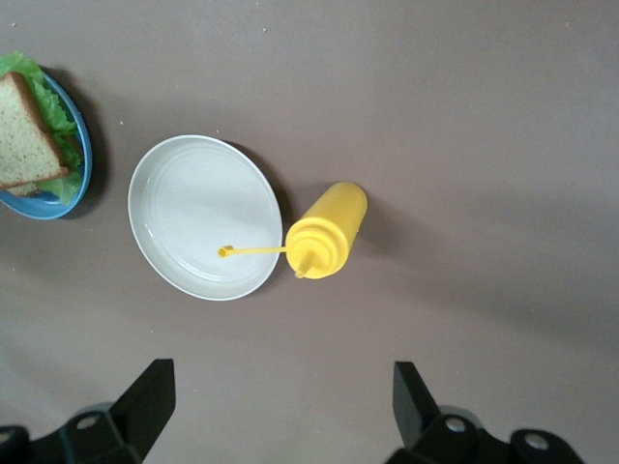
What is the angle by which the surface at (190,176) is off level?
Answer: 5 deg
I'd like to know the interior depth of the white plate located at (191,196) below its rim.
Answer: 0.019m
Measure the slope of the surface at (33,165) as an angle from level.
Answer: 6 deg
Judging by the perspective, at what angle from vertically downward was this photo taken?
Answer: 24 deg
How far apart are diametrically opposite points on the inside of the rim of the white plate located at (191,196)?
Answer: 0.186m
